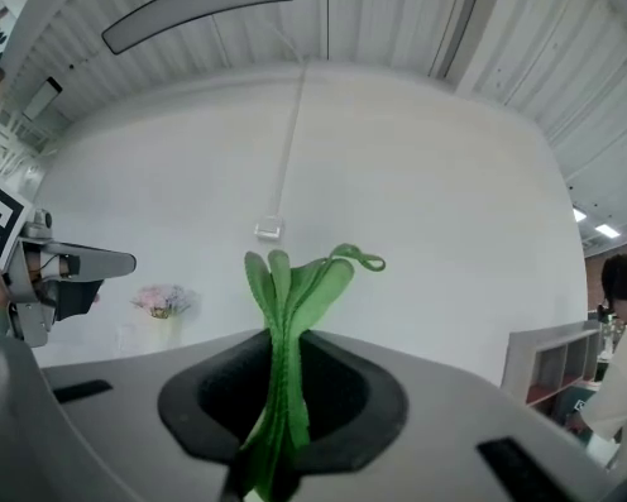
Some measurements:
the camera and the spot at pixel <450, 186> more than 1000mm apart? No
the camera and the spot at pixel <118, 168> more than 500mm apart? Yes
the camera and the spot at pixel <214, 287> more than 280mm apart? Yes
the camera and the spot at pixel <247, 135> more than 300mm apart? Yes
